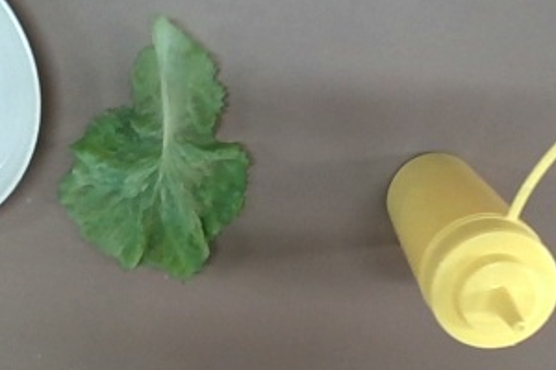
Operator: To reach the yellow squeeze bottle, which way would the leaf need to slide across the image, right or left?
Robot: right
Operator: Up or down in the image: which way must the leaf move to reach the yellow squeeze bottle?
Robot: down
Operator: Is the leaf wider than a width of 5 cm? (yes/no)
Robot: yes
